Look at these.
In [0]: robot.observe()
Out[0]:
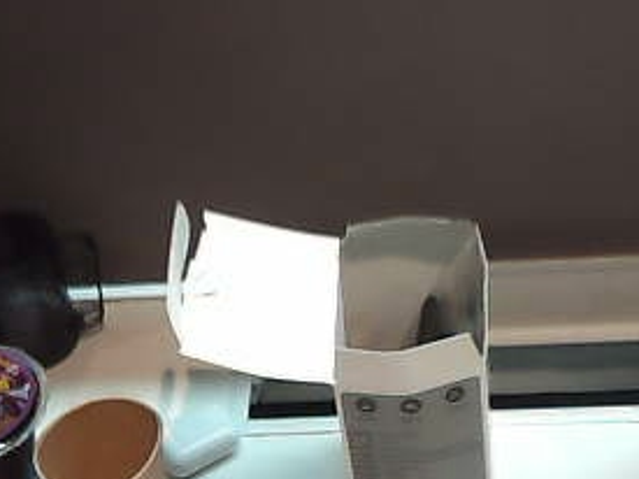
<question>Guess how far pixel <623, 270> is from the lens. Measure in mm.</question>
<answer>772</answer>
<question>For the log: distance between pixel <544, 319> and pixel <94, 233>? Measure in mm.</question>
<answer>349</answer>
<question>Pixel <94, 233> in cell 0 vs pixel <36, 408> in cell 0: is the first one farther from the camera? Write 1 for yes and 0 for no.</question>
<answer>1</answer>
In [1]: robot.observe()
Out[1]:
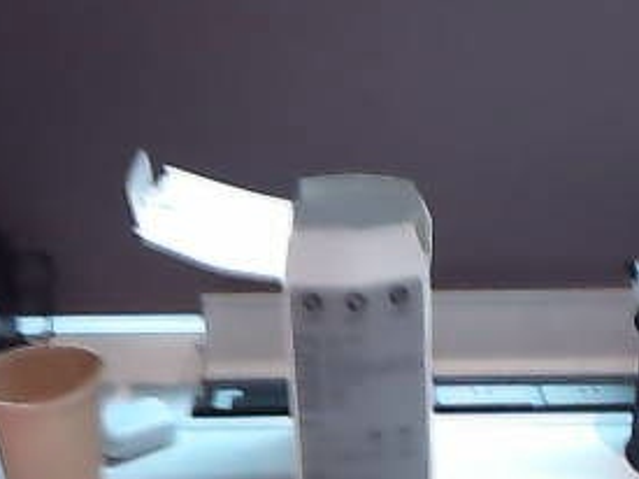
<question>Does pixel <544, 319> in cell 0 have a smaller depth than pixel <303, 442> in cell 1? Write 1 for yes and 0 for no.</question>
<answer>0</answer>
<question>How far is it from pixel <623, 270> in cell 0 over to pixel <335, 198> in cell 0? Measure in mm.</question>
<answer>220</answer>
